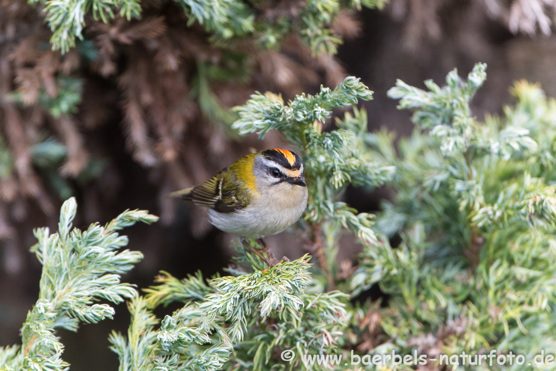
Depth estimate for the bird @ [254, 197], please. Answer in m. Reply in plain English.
Measured from the camera, the bird @ [254, 197] is 0.279 meters away.
